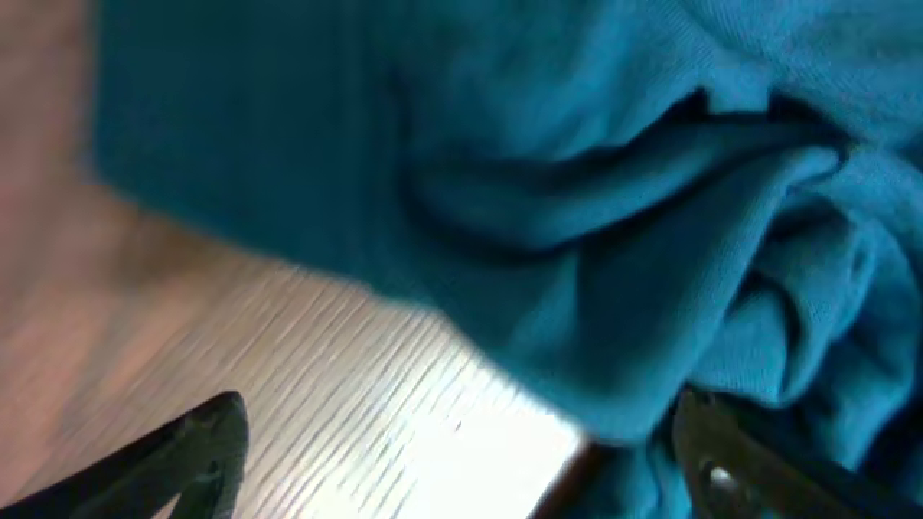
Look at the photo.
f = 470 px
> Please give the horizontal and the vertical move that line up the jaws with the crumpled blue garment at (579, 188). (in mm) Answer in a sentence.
Move the gripper 34 mm right and 34 mm up.
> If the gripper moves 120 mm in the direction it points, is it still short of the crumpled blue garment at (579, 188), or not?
Nope
